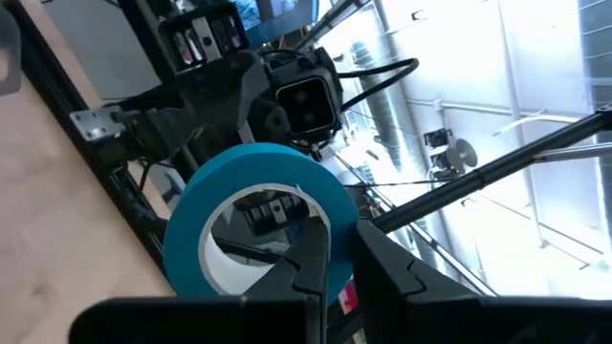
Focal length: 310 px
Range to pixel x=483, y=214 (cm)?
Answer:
Around 393.4 cm.
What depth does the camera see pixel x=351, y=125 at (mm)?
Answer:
Around 5356 mm.
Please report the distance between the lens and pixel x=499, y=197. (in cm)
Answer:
Around 359.7 cm.
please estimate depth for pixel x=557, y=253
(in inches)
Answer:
Around 122.4 in.
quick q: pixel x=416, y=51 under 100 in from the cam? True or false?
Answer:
False.
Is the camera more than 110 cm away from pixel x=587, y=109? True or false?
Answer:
True.
